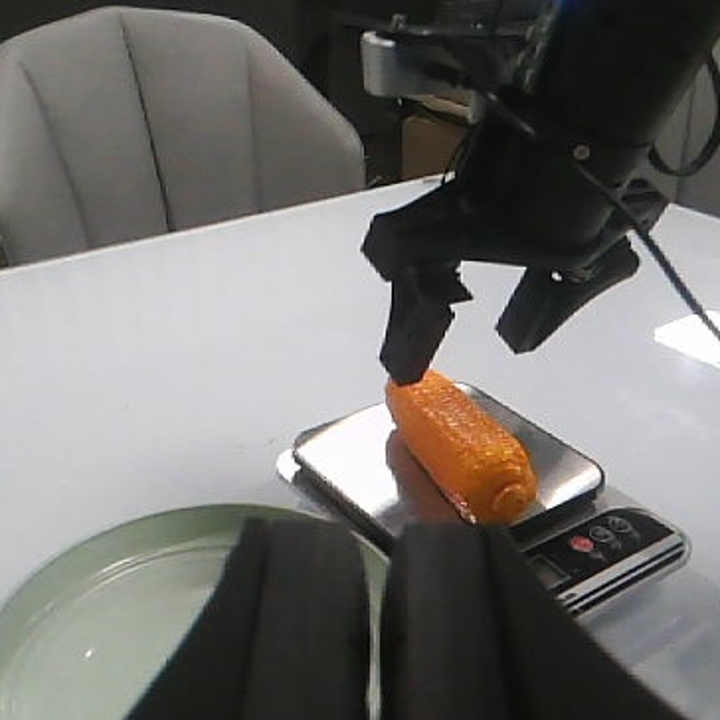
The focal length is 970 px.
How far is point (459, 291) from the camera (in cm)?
41.5
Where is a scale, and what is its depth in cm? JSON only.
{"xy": [594, 542], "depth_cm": 50.6}
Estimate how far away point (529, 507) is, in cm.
50.8
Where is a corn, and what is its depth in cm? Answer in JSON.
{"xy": [475, 459], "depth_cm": 47.9}
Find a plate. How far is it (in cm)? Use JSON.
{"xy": [80, 641], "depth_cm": 45.6}
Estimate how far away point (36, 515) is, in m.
0.562
